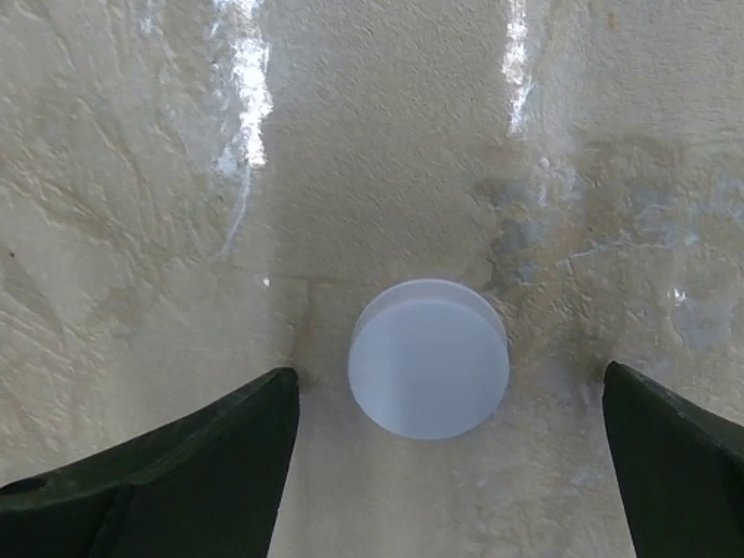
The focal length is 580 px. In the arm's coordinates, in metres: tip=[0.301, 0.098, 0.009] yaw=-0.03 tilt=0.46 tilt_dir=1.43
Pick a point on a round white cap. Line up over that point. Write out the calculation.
Round white cap: at (429, 355)
Going straight down, the gripper lands at: (447, 376)
Offset right in the picture ≈ -0.004 m
Offset up in the picture ≈ 0.011 m
Picture right, in the arm's axes = (cos(yaw), sin(yaw)) = (cos(-0.03), sin(-0.03)) = (1.000, -0.030)
Picture up, in the arm's axes = (-sin(yaw), cos(yaw)) = (0.030, 1.000)
Move = offset right × picture right + offset up × picture up = -0.004 × (1.000, -0.030) + 0.011 × (0.030, 1.000) = (-0.004, 0.011) m
Goal = tip + move = (0.301, 0.098) + (-0.004, 0.011) = (0.297, 0.109) m
Distance to move = √((-0.004)² + 0.011²) = 0.012 m
Already lined up (within 0.02 m)? 0.012 < 0.02, so yes
